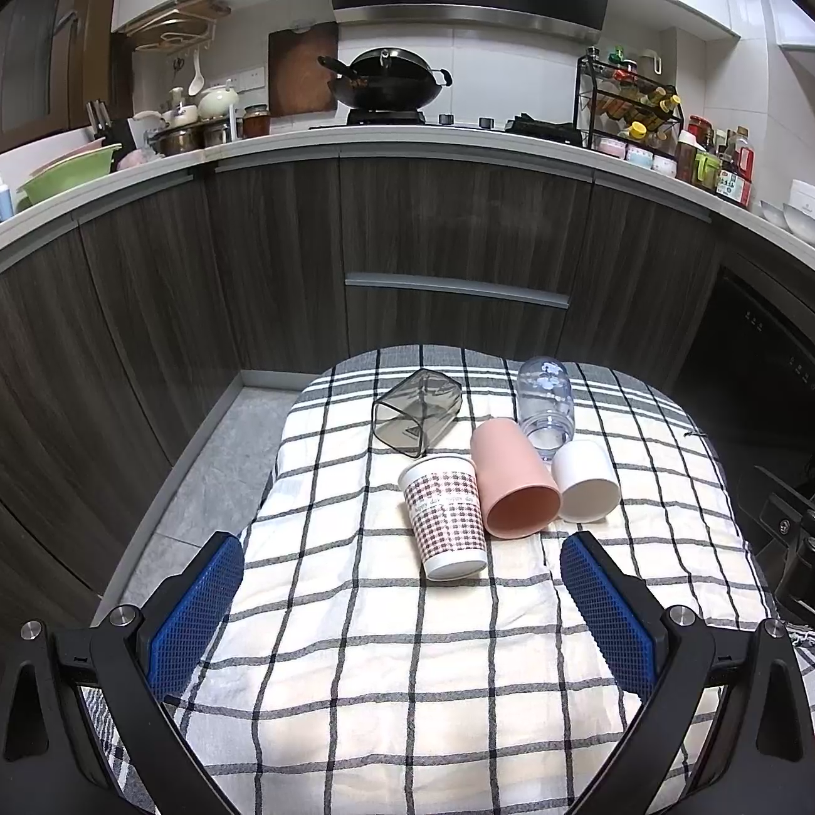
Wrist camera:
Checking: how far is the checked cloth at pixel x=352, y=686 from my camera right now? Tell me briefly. The checked cloth at pixel x=352, y=686 is at a depth of 24.1 centimeters.
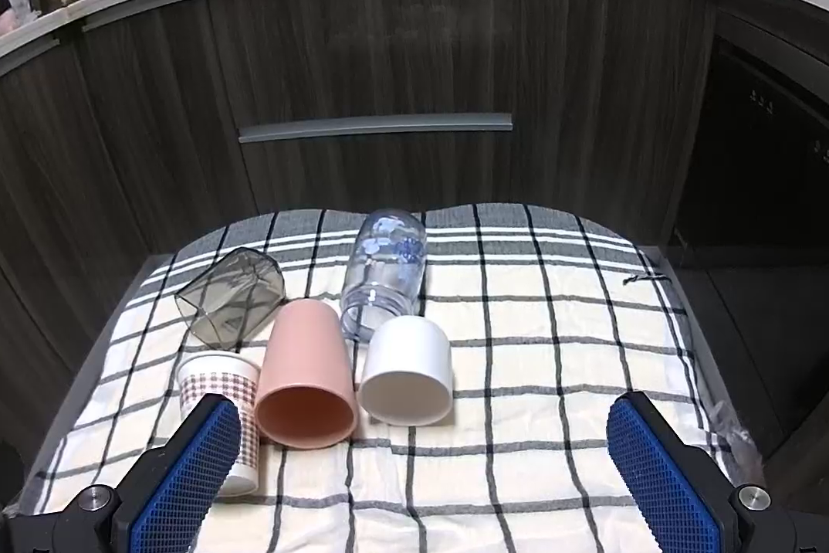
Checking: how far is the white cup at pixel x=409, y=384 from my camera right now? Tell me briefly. The white cup at pixel x=409, y=384 is at a depth of 32.0 centimeters.
